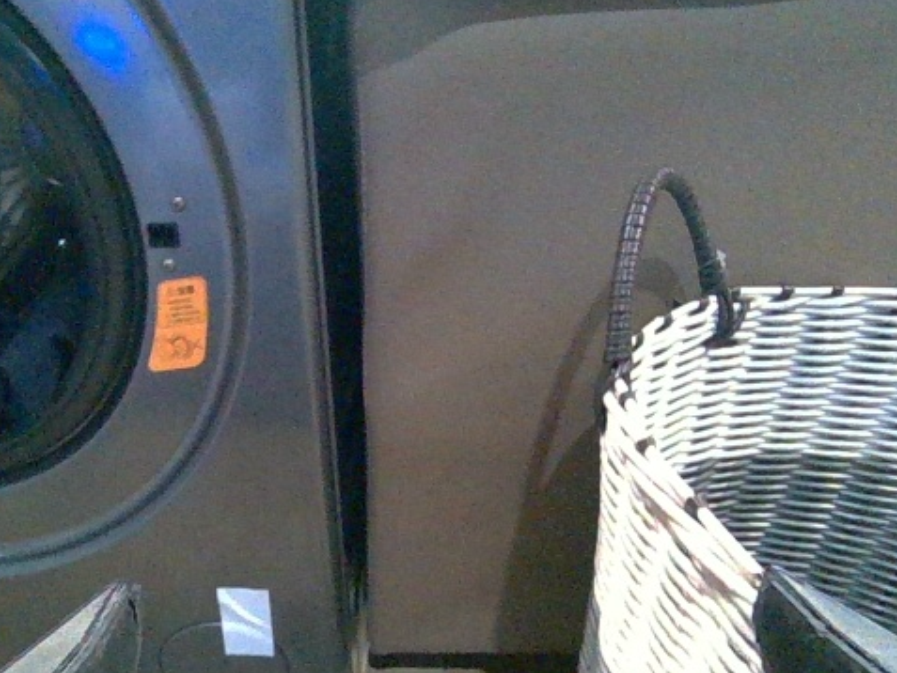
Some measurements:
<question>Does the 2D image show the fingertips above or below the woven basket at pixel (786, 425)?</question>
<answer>below</answer>
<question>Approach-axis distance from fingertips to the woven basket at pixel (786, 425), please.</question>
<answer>~0.301 meters</answer>
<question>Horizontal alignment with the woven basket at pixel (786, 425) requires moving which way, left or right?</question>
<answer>right</answer>
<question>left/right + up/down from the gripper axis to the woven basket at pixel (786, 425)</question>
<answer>0.236 meters right, 0.149 meters down</answer>
